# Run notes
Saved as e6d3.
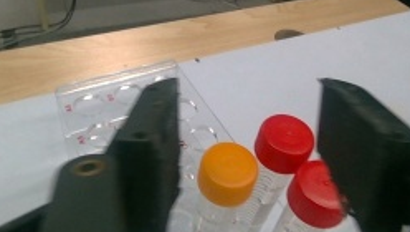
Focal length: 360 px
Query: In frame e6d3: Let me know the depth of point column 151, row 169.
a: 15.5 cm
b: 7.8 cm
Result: b
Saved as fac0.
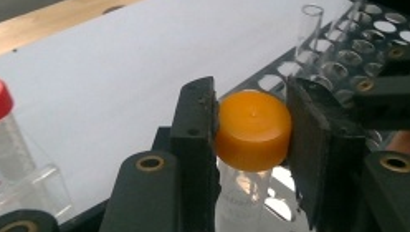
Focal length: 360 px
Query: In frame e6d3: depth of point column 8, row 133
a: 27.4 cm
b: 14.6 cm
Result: a
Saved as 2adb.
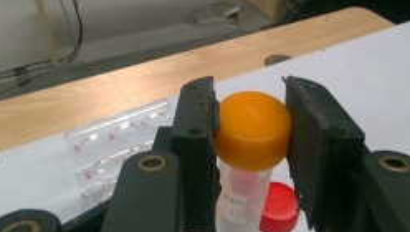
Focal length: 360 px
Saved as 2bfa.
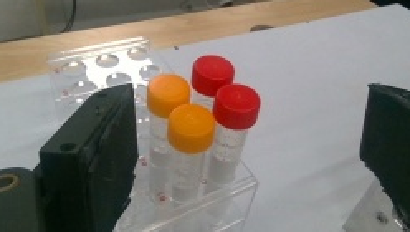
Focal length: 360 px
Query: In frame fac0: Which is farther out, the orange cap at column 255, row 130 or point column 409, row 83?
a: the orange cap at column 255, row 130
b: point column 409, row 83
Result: b
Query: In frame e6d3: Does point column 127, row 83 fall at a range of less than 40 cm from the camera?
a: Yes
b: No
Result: a
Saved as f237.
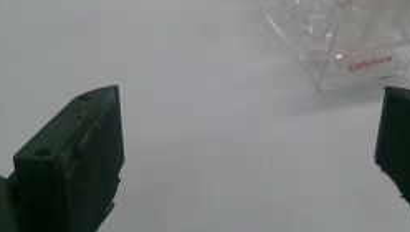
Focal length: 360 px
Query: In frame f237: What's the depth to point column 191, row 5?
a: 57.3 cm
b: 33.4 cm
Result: b
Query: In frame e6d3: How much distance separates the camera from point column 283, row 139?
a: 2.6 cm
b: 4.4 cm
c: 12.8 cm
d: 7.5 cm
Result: c
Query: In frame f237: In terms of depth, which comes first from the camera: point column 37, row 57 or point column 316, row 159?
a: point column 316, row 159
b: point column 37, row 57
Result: a
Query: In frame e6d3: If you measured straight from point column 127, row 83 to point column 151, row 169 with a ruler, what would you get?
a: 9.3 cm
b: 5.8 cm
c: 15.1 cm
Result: c
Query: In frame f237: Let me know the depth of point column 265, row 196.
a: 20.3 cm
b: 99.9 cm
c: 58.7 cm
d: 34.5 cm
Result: a
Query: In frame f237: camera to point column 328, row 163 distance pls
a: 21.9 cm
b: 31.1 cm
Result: a
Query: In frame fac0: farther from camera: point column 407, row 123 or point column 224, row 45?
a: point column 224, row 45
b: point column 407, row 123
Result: a
